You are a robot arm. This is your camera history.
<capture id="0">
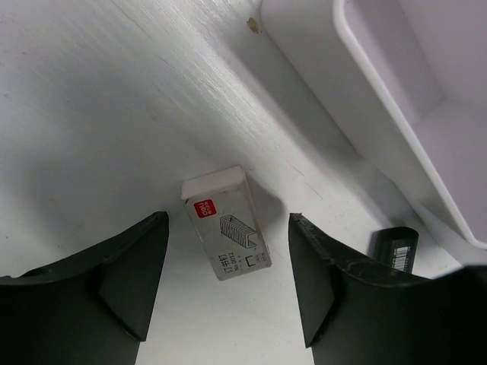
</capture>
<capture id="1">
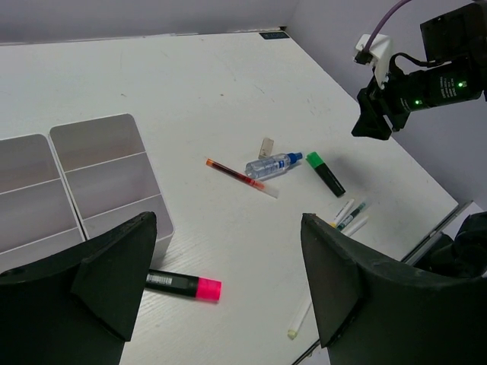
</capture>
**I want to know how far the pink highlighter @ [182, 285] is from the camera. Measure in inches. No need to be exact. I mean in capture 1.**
About 15 in

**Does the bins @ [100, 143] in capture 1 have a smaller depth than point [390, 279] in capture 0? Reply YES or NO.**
NO

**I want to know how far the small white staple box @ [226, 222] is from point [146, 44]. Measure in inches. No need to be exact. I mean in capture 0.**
About 3 in

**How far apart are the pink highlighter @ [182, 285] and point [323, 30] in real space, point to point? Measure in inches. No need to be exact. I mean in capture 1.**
About 33 in

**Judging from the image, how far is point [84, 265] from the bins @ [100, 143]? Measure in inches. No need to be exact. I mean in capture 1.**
About 13 in

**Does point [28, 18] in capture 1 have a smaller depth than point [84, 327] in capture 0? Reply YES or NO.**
NO

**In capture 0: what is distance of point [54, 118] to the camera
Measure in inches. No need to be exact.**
About 5 in

